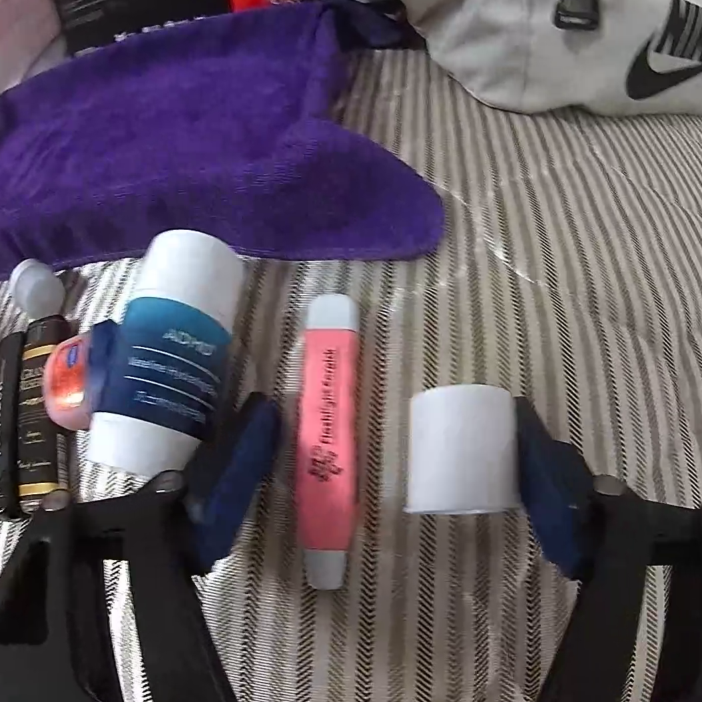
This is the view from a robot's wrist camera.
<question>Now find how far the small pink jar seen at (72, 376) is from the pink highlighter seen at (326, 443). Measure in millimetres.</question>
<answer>88 mm</answer>
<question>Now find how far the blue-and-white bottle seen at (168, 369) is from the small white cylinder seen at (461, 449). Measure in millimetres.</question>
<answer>77 mm</answer>
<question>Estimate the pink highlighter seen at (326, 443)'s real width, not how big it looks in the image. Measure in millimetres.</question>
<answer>17 mm</answer>
